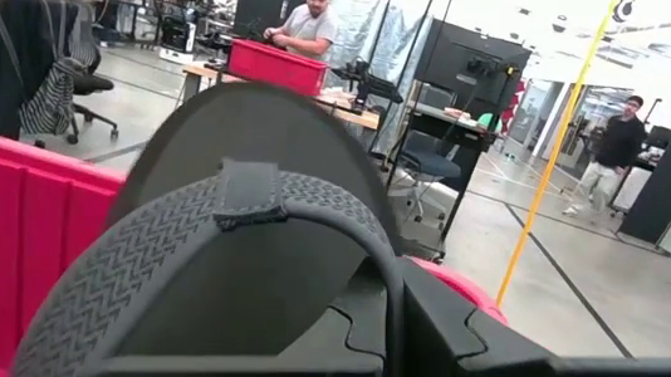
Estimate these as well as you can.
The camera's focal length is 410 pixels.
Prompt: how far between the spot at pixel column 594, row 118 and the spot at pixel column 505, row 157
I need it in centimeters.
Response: It's about 150.5 centimeters.

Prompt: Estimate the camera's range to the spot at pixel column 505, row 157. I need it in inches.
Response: 225.9 inches or so.

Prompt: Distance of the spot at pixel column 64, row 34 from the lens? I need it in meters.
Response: I'd say 2.247 meters.

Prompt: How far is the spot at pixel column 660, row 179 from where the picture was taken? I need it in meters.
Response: Estimated at 5.345 meters.

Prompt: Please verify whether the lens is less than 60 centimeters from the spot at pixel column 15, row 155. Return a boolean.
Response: true

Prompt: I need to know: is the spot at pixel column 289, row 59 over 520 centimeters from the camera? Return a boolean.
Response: false

